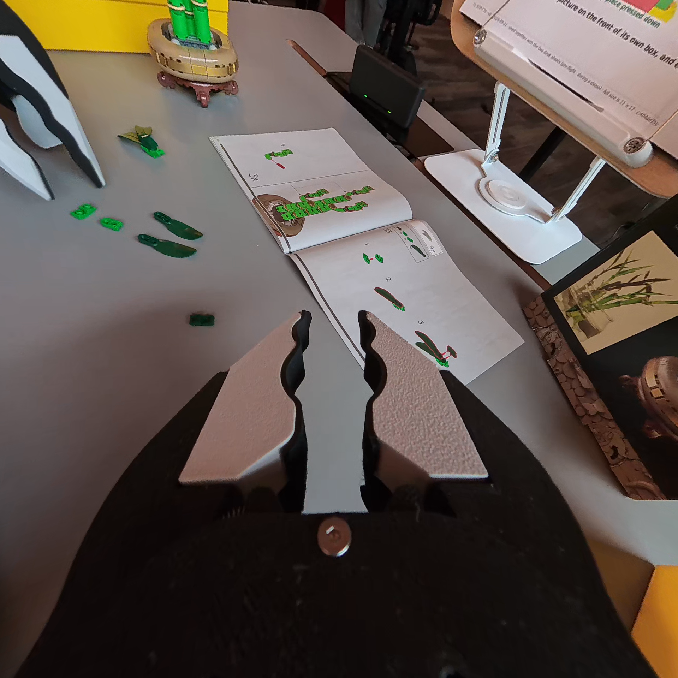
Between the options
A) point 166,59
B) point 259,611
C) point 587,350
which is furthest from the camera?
point 166,59

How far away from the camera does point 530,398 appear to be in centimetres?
26.3

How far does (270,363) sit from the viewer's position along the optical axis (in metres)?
0.10

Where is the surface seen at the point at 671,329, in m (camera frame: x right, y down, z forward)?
(0.240, -0.007, 0.205)

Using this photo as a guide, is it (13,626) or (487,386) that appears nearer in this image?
(13,626)

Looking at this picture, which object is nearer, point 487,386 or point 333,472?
point 333,472

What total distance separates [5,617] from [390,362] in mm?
214

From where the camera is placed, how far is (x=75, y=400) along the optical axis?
0.18m

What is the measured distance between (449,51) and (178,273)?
14.981 feet

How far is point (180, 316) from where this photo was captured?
223 millimetres

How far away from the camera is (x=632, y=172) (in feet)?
0.83

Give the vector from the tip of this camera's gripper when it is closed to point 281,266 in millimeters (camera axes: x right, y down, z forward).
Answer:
(-53, -56, 118)

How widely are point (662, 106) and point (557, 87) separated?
8.1 cm

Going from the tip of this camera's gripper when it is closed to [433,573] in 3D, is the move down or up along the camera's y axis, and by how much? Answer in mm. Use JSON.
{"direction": "down", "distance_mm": 51}

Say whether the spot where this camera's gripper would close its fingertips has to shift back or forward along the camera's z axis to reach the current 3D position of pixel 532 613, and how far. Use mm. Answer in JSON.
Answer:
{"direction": "back", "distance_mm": 111}

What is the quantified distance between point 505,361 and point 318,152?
1.128 feet

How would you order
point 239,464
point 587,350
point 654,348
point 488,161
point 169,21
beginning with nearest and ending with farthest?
point 239,464 < point 654,348 < point 587,350 < point 169,21 < point 488,161

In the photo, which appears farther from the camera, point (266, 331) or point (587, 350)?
point (587, 350)

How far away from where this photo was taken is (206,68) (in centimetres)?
33.1

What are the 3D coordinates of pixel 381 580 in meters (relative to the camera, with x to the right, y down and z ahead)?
(0.007, 0.038, 0.045)

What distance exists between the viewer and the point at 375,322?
12.2 cm

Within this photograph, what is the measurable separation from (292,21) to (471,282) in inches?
27.10

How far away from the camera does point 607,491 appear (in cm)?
23.5

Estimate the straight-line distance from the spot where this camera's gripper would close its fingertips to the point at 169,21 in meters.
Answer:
0.46

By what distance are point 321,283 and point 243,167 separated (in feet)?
0.60

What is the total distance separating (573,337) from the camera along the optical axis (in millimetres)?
267

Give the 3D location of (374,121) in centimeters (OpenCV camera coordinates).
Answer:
(5.8, -35.5, 46.4)
